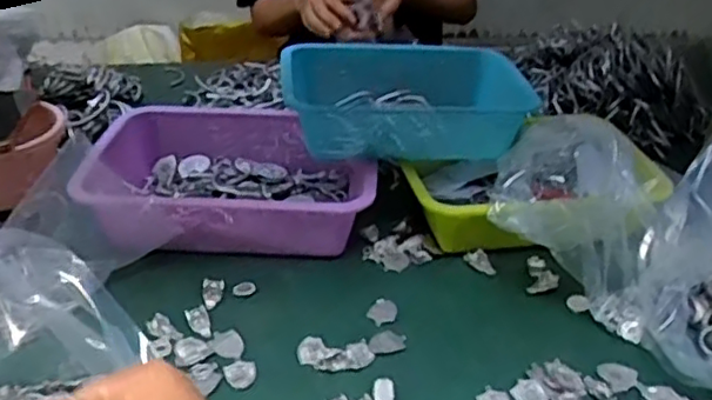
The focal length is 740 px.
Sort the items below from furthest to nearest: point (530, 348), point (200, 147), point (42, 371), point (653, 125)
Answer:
point (653, 125)
point (200, 147)
point (530, 348)
point (42, 371)

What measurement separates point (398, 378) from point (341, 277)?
157 mm

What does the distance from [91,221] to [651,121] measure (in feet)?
2.388

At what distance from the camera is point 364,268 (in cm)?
75.2

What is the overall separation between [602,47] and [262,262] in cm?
58.1

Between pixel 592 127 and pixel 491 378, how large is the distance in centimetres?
24.4

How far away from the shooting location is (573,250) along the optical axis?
26.06 inches

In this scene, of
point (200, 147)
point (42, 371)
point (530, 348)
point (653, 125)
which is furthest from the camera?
point (653, 125)

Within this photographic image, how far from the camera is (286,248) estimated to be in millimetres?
751

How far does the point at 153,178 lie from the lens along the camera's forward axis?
2.751 ft

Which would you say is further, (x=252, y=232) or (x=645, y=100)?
(x=645, y=100)

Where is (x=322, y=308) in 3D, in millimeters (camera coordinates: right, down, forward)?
(-32, 102, 694)

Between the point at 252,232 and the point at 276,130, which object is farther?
the point at 276,130

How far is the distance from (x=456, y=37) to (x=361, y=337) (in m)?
1.735

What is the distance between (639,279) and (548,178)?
0.425 feet

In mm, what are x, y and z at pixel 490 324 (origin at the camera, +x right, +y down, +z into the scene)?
(125, 116, 687)

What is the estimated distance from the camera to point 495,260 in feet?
2.520

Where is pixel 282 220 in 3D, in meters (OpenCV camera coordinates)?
(-0.075, 0.021, 0.757)

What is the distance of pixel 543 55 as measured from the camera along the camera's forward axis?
1189 millimetres

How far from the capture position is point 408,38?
4.252ft

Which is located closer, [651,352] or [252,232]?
[651,352]

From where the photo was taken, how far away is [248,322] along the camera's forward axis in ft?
2.195

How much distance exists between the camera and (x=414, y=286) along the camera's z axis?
2.375 feet
